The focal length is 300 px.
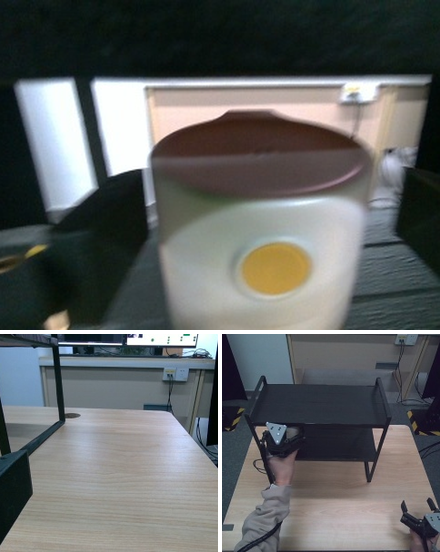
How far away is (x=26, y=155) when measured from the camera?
117.4cm

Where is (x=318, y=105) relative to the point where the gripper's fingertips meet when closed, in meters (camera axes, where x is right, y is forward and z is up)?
(0.455, 1.290, 0.295)

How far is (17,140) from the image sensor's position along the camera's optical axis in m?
1.151

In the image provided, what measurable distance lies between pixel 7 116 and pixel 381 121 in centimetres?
160.9

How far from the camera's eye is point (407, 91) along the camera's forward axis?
139.2 cm

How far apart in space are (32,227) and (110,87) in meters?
0.677

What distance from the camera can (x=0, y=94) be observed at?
3.581ft

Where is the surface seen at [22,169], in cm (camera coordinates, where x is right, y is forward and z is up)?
(-75.6, 119.2, -1.8)

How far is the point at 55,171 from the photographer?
147.4cm

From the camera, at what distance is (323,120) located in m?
1.430

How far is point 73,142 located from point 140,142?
11.96 inches

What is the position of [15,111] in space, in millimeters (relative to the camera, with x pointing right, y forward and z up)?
(-731, 1115, 191)

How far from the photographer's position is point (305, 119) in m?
1.424

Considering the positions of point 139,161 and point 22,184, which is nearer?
point 22,184

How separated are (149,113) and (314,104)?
77.3cm

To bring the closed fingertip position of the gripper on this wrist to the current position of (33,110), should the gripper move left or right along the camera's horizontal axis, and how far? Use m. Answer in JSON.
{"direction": "left", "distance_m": 0.831}

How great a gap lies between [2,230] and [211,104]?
1.029 m

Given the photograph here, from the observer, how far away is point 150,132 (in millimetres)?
1416

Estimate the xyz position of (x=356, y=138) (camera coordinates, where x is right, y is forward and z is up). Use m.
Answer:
(0.695, 1.470, 0.136)

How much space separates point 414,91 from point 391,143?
275 millimetres

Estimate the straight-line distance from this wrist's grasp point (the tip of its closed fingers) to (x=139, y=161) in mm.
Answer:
1416

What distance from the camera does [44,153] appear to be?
1435mm
